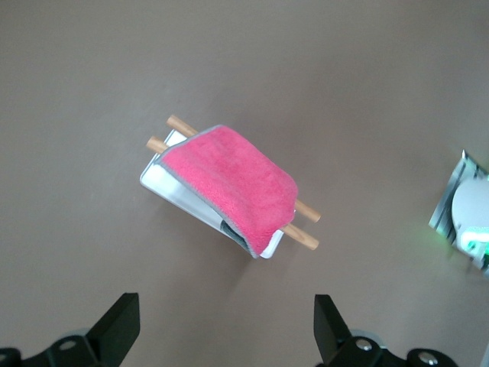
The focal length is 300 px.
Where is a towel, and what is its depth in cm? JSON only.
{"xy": [216, 164], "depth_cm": 35.0}
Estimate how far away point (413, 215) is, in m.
0.587
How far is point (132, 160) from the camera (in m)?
0.440
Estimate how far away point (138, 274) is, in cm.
42.8
